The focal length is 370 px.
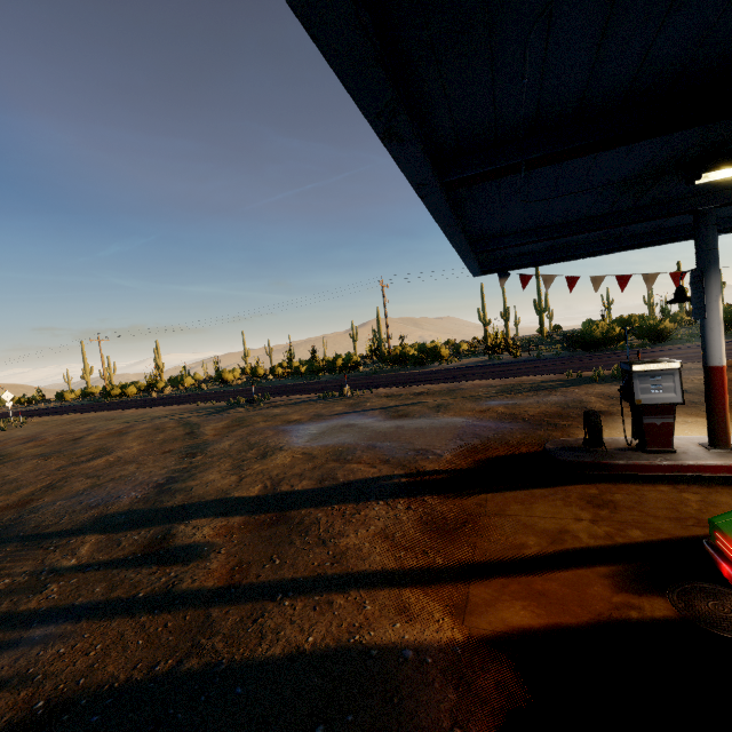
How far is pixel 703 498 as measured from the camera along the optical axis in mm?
4914

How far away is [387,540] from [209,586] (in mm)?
2178

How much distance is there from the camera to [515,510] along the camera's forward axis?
5.20m

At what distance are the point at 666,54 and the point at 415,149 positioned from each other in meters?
1.78

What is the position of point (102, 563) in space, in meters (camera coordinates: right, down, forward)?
(-3.71, 2.77, 5.14)

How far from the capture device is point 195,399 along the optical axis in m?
28.0

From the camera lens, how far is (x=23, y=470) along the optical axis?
1203cm

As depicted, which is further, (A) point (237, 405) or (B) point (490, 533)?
(A) point (237, 405)

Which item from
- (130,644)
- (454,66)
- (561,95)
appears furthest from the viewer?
(130,644)

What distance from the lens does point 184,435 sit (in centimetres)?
1448

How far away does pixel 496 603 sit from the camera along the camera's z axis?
11.4 ft

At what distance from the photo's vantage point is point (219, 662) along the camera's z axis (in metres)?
3.13

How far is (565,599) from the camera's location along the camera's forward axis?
339 cm

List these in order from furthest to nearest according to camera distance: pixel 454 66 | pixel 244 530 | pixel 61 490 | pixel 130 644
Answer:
pixel 61 490
pixel 244 530
pixel 130 644
pixel 454 66

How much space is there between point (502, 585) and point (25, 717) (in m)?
4.17

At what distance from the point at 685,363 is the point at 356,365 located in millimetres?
23090

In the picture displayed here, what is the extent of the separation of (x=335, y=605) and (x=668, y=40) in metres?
5.24

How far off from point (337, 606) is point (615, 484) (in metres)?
4.60

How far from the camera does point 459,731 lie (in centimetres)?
236

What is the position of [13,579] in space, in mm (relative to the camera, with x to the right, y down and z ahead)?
(-4820, 2914, 5000)

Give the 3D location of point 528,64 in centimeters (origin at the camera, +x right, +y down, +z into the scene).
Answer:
(110, -204, 248)

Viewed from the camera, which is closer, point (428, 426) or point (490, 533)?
point (490, 533)

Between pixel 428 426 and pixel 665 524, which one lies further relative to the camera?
pixel 428 426
